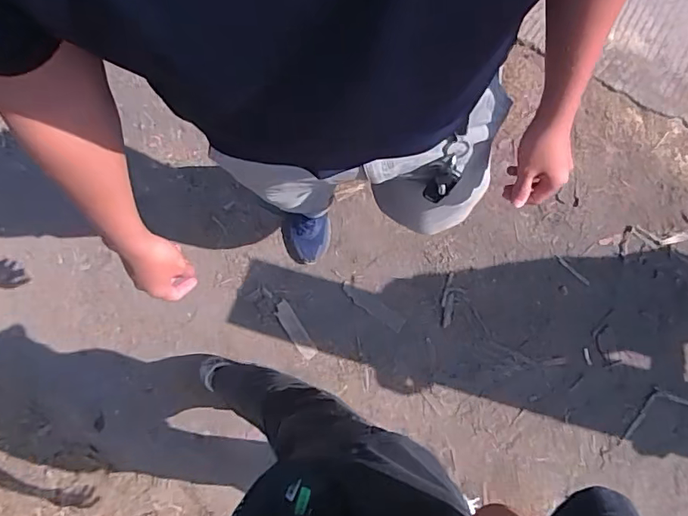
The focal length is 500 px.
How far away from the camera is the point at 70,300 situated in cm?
148.2

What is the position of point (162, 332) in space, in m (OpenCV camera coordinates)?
(-0.505, 0.203, 1.461)

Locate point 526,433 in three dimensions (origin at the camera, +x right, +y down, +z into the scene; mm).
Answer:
(512, 486, 1432)

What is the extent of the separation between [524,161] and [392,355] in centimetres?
93.5

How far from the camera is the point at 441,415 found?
4.764ft

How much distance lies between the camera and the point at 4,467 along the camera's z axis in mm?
1651

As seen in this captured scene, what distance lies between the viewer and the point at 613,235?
1.432m

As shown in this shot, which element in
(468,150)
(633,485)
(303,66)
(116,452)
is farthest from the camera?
(116,452)

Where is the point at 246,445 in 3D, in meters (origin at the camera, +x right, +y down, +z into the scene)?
(-0.278, 0.536, 1.528)

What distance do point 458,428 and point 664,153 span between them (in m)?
1.010

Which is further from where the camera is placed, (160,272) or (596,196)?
(596,196)

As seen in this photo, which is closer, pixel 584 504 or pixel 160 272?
pixel 584 504

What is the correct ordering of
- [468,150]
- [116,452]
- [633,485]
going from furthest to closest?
[116,452] > [633,485] > [468,150]

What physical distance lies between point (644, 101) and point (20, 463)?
2181 mm

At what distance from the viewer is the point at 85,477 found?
162.1 cm

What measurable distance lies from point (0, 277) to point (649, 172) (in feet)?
6.209

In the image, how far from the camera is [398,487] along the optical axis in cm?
57.8

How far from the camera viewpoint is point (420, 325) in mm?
1446

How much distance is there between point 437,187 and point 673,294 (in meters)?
1.116

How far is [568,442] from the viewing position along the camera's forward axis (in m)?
1.420

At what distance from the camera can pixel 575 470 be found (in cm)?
141.3

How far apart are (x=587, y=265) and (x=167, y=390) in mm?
1255

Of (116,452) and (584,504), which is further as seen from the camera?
(116,452)
